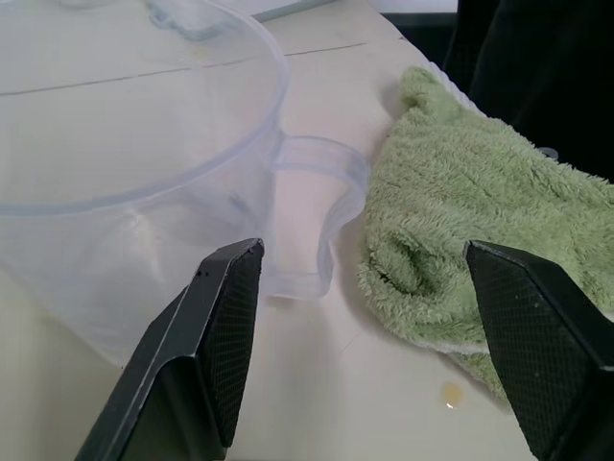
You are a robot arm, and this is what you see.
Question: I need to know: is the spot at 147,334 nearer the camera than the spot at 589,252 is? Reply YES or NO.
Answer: YES

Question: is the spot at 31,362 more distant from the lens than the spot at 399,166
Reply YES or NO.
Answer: NO

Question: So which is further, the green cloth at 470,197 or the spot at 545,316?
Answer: Between the spot at 545,316 and the green cloth at 470,197, the one that lies farther from the camera is the green cloth at 470,197.

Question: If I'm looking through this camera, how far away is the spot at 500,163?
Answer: From the viewpoint of this photo, the spot at 500,163 is 6.9 inches away.

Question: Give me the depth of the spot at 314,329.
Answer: From where the picture was taken, the spot at 314,329 is about 6.3 inches away.

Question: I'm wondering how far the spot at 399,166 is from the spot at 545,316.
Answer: Measured in 3D, the distance from the spot at 545,316 to the spot at 399,166 is 5.2 inches.

